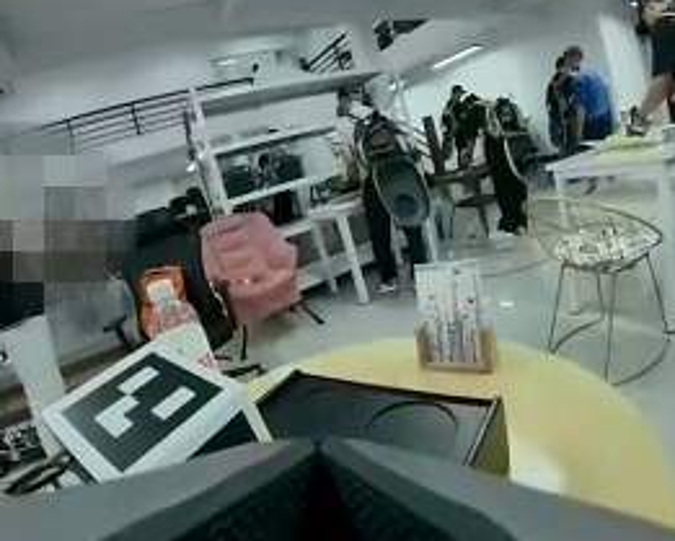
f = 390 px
Query: What distance is the point at (497,11) from the camera at, in cm? Roughly is fine. Number only.
Result: 429
Query: What distance is the point at (580,337) from the camera at, in cm? Roughly is fine. Number only.
Result: 168
Query: What distance is the point at (428,418) from the camera at, in cm? Roughly is fine. Number only.
Result: 34
Query: What distance is the point at (399,306) from the camera at, in cm? Roughly is fine. Number only.
Result: 267
Query: What distance is the point at (428,40) from the camera at, in cm? Roughly is fine. Number only.
Result: 470
